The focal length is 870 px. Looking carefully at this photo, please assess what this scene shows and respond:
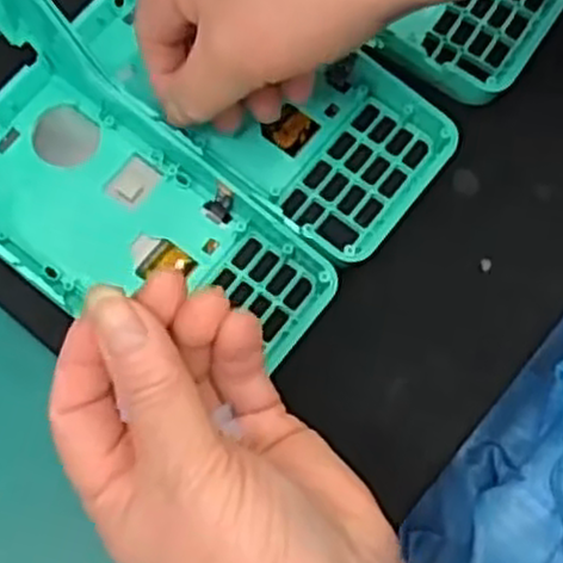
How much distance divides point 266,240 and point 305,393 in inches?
2.38

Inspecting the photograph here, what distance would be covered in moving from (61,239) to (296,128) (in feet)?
0.338

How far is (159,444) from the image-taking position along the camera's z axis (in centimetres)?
23.5

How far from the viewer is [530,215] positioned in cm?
35.6

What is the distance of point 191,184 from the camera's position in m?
0.338

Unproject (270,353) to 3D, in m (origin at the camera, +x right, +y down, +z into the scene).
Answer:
(-0.004, 0.027, 0.321)

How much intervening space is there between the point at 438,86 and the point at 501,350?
10.9cm

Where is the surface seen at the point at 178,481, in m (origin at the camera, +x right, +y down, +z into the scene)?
(-0.027, 0.053, 0.229)

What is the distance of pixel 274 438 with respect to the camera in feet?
0.882

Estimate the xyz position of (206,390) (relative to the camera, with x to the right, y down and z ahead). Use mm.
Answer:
(-23, 33, 265)

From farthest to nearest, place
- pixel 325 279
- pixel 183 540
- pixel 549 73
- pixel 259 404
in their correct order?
pixel 549 73 → pixel 325 279 → pixel 259 404 → pixel 183 540

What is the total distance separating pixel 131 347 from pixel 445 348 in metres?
0.143

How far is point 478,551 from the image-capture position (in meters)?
0.344

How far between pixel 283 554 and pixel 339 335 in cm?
12.0

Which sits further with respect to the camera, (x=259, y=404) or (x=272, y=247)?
(x=272, y=247)

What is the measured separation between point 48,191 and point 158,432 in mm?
136

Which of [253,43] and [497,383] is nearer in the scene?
[253,43]

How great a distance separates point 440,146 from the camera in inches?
13.46

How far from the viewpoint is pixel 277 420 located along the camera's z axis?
10.70 inches

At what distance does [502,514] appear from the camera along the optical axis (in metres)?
0.342

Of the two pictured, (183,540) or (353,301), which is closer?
(183,540)

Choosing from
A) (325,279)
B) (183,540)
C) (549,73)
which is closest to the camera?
(183,540)

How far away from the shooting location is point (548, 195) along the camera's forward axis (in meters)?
0.360
